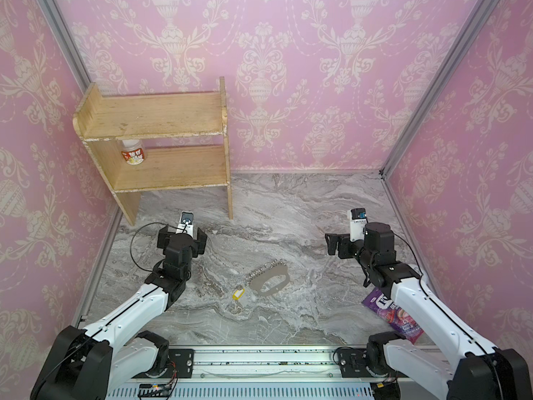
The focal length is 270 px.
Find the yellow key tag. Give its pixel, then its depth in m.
(237, 294), 0.873 m
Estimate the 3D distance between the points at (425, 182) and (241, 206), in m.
0.709
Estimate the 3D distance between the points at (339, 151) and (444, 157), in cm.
38.0
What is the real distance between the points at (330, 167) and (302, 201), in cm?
26.1
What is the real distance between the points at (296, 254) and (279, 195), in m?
0.283
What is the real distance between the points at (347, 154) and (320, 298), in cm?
66.0
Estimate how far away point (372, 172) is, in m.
1.261
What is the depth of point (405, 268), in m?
0.605
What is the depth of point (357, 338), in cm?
79.2
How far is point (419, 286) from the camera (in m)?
0.550
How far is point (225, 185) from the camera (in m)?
0.913
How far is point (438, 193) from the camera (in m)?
0.951
